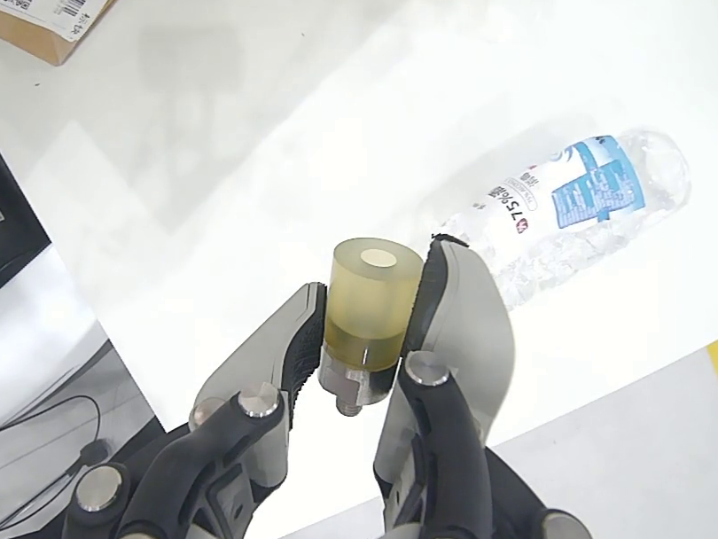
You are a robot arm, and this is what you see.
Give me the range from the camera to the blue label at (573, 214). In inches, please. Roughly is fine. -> 10 in
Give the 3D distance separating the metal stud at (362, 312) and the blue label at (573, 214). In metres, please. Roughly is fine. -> 0.20 m
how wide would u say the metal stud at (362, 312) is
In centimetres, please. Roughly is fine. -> 2 cm
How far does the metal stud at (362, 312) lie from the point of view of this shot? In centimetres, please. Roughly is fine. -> 11 cm
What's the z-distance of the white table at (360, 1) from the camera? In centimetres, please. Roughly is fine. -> 29 cm
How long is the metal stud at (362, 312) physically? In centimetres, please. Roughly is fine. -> 5 cm
